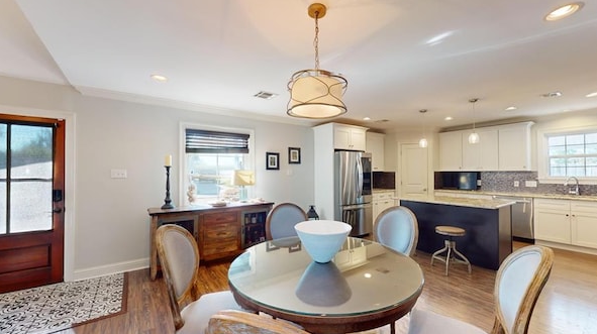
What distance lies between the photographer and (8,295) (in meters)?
2.69

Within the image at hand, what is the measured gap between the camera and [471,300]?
2.50 m

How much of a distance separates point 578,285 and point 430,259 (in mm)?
1497

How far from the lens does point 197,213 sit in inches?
135

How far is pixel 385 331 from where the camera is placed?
206cm

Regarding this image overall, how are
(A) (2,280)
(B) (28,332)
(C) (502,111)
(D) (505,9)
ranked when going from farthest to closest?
(C) (502,111), (A) (2,280), (B) (28,332), (D) (505,9)

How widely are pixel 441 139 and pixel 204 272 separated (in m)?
5.50

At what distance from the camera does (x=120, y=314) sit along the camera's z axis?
234cm

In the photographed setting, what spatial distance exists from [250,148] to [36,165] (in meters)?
2.58

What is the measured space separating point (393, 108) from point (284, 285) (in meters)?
3.51

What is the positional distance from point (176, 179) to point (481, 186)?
19.5 feet

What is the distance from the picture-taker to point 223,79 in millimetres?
2826

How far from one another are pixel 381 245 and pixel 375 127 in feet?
13.8

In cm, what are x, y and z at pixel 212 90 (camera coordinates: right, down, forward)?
(-106, -95, 321)

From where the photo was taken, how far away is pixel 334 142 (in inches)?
189

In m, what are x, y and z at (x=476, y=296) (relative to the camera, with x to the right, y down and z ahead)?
(1.84, 1.34, 2.58)

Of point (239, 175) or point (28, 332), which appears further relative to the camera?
point (239, 175)

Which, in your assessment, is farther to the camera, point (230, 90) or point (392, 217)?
point (230, 90)

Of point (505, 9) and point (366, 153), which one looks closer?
point (505, 9)

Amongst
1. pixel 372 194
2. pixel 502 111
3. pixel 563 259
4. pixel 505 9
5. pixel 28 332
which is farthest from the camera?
pixel 372 194

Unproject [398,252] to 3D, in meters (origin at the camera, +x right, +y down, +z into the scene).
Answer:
(0.73, 0.63, 1.83)

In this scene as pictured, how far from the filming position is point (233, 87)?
3.09 metres

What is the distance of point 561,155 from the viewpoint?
4375mm
